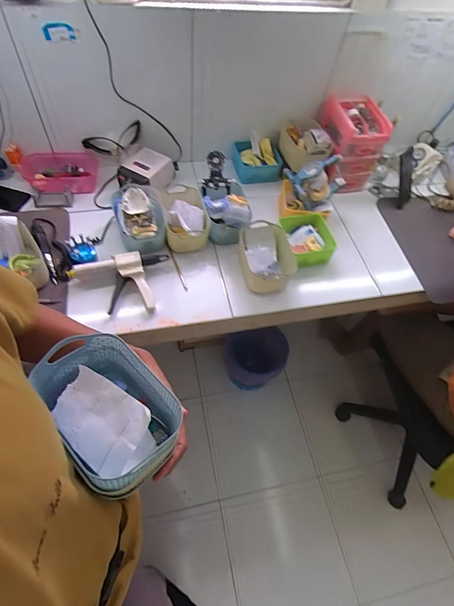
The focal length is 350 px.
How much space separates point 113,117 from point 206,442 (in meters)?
1.20

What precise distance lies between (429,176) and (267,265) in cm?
71.7

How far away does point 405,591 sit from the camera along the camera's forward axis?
46.58 inches

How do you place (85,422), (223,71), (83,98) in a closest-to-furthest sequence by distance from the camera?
(85,422) < (83,98) < (223,71)

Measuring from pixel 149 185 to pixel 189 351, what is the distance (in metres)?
0.85

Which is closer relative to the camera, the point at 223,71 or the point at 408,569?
the point at 223,71

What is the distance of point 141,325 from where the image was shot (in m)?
0.79

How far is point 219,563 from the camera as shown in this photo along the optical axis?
46.63 inches

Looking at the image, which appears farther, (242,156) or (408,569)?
(408,569)

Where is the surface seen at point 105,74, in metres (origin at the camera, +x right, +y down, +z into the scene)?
(-0.298, -0.562, 0.852)

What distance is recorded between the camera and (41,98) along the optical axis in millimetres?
870

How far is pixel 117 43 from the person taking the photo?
96.5 cm

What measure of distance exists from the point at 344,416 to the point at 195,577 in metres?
0.79

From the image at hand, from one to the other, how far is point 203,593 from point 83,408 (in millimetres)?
1111

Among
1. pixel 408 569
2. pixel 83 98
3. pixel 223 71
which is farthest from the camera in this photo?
pixel 408 569

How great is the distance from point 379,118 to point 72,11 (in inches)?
32.11

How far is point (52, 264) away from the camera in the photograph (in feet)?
2.74

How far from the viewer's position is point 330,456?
4.644ft

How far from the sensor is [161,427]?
43.5 cm

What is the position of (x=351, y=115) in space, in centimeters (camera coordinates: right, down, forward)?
(34.9, -52.7, 97.3)

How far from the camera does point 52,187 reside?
0.95 m

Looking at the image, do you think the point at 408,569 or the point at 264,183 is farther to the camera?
the point at 408,569

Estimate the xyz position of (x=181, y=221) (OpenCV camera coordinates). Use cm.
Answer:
(-11.8, -21.1, 89.5)
